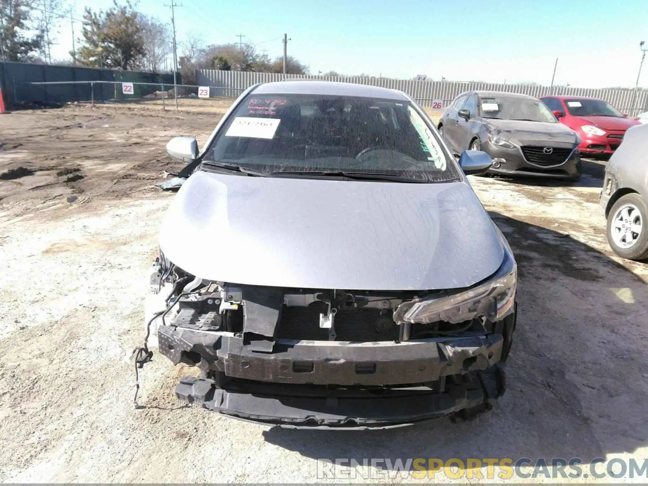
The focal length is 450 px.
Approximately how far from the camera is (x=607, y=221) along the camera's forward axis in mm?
5305

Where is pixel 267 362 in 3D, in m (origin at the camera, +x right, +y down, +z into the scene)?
(-0.24, 0.51, 1.93)

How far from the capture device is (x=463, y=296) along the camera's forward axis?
2056 millimetres

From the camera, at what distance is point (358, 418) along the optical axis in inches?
79.7

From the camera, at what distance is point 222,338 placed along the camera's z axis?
2.01m

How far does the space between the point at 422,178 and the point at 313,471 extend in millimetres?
1849

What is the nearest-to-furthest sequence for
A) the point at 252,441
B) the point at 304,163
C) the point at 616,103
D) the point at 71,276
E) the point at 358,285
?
the point at 358,285 → the point at 252,441 → the point at 304,163 → the point at 71,276 → the point at 616,103

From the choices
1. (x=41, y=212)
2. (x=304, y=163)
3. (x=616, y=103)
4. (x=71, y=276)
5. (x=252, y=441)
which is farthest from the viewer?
(x=616, y=103)

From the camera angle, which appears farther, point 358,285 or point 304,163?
point 304,163

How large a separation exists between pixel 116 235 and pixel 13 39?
32.8 m

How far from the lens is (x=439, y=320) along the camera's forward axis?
2039 mm

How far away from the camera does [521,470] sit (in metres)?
2.29

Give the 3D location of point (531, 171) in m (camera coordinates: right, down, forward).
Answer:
(3.81, -1.31, 8.22)

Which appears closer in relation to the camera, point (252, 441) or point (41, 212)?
point (252, 441)

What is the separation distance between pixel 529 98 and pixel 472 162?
24.4 ft

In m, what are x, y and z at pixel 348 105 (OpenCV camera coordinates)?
(0.19, -1.10, 3.57)

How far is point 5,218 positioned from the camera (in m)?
5.74

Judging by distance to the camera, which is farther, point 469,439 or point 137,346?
point 137,346

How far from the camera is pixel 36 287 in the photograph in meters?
3.95

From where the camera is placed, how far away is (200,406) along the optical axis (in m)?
2.13

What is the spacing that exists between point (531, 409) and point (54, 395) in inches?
112

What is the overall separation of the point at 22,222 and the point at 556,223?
7.02m

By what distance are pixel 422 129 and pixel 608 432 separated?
235 cm
